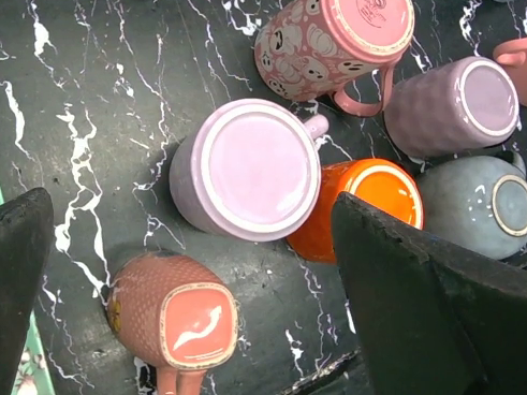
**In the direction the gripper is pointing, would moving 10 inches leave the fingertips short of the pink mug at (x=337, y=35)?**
nope

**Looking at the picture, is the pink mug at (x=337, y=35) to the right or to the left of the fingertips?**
right

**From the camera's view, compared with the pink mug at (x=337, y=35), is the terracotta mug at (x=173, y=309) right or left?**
left

